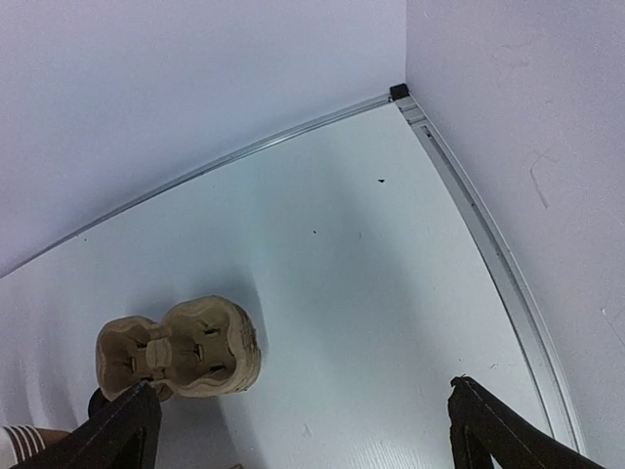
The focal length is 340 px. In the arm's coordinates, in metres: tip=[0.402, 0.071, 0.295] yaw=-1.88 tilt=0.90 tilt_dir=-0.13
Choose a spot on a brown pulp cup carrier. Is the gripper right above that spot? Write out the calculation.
Brown pulp cup carrier: pixel (200, 352)
Spot straight below the gripper: (360, 382)
Offset right in the image ≈ -0.178 m
Offset up in the image ≈ 0.034 m
Image right, in the arm's axes = (cos(yaw), sin(yaw)) = (cos(-1.88), sin(-1.88)) = (-0.304, -0.953)
Image up, in the arm's axes = (-sin(yaw), cos(yaw)) = (0.953, -0.304)
Move = offset right × image right + offset up × image up = -0.178 × (-0.304, -0.953) + 0.034 × (0.953, -0.304) = (0.087, 0.159) m
Target = tip + move = (0.402, 0.071) + (0.087, 0.159) = (0.489, 0.230) m
Distance to move = √(0.087² + 0.159²) = 0.181 m
Lined up (within 0.02 m)? 0.181 ≥ 0.02, so no
